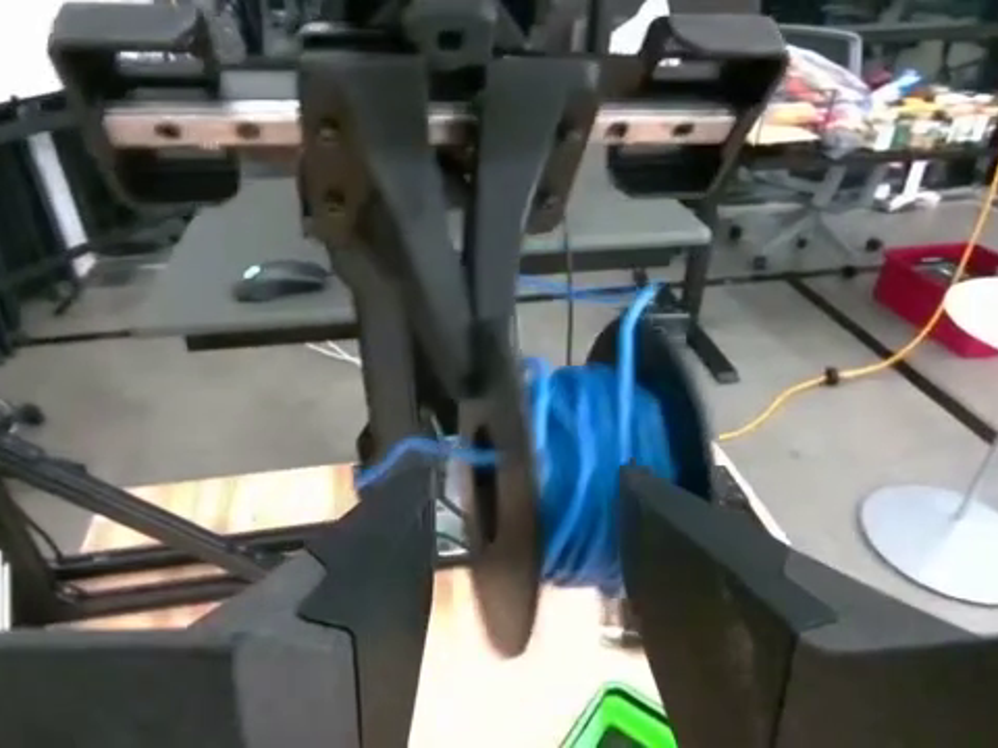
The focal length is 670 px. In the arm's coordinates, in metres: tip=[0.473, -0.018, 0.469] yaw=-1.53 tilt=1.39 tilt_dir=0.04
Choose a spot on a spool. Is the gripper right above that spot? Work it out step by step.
Spool: at (568, 468)
Spot straight below the gripper: (527, 589)
Offset right in the picture ≈ 0.009 m
Offset up in the picture ≈ 0.014 m
Picture right, in the arm's axes = (cos(yaw), sin(yaw)) = (cos(-1.53), sin(-1.53)) = (0.041, -0.999)
Picture up, in the arm's axes = (-sin(yaw), cos(yaw)) = (0.999, 0.041)
Move = offset right * picture right + offset up * picture up = 0.009 * (0.041, -0.999) + 0.014 * (0.999, 0.041) = (0.014, -0.008) m
Goal = tip + move = (0.473, -0.018) + (0.014, -0.008) = (0.487, -0.026) m
Length of the move = sqrt(0.014^2 + (-0.008)^2) = 0.016 m
Lined up (within 0.02 m)? 0.016 < 0.02, so yes
